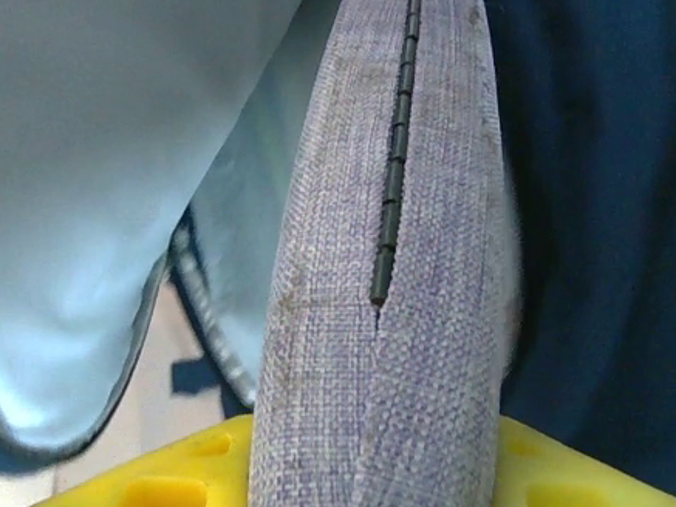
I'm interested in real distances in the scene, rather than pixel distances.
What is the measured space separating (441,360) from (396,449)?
1.0 centimetres

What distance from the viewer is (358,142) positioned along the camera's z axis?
0.246 ft

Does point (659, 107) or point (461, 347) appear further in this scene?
point (659, 107)

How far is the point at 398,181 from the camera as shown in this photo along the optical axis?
2.85 inches

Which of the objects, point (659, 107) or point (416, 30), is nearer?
point (416, 30)

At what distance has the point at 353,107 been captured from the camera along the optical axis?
0.077 meters

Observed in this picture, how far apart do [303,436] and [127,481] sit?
0.081ft

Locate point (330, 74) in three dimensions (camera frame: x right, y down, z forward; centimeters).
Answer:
(-0.1, -2.4, 8.0)

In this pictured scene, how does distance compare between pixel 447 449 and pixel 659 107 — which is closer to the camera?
pixel 447 449

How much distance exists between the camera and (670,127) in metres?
0.186

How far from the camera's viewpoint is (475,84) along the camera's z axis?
81mm

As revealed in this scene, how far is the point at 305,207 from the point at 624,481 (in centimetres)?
5.0

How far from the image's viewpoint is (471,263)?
71 mm

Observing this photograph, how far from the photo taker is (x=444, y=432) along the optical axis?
0.063 metres

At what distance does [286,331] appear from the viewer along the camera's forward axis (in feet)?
0.227

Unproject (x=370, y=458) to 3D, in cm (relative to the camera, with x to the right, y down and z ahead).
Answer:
(0.3, 2.0, 6.1)

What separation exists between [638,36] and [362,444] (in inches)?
7.18

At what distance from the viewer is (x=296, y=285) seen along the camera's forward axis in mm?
71

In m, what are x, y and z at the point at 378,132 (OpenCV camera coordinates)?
(0.005, -0.015, 0.075)
